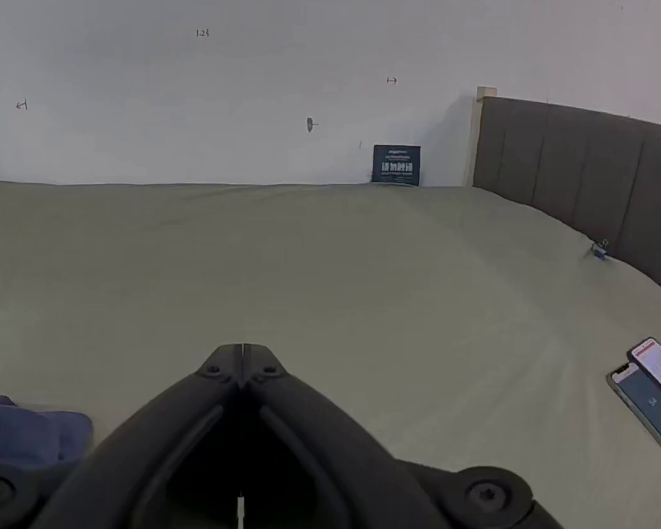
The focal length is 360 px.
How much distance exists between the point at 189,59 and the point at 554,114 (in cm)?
104.1

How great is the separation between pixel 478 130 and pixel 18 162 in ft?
5.232

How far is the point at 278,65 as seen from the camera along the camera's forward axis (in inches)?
37.58

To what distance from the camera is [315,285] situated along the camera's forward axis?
545 millimetres

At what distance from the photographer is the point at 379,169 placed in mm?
1189

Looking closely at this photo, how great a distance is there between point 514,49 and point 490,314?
1153 mm

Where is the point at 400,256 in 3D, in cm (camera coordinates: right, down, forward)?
(12.8, -1.2, 65.8)

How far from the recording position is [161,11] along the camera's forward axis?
30.84 inches

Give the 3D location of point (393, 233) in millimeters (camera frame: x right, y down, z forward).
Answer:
(133, -61, 760)

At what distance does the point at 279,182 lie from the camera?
112.7 cm

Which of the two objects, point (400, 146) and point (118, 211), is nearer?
point (118, 211)

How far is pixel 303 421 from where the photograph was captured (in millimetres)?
78

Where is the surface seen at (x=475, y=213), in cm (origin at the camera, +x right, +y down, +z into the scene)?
(37.4, -11.4, 88.3)

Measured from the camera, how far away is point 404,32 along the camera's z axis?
99.7 cm

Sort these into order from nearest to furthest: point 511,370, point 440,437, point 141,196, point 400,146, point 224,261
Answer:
point 440,437 → point 511,370 → point 224,261 → point 141,196 → point 400,146

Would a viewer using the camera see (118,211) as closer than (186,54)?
Yes

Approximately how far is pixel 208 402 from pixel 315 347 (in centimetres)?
34.8

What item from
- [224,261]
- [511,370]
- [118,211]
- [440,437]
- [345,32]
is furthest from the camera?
[345,32]

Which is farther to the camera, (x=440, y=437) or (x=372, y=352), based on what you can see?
(x=372, y=352)

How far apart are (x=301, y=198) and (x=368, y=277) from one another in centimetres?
43.1

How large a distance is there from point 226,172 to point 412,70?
0.706m

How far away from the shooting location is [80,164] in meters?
0.929

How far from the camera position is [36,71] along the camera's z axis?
74.5 centimetres
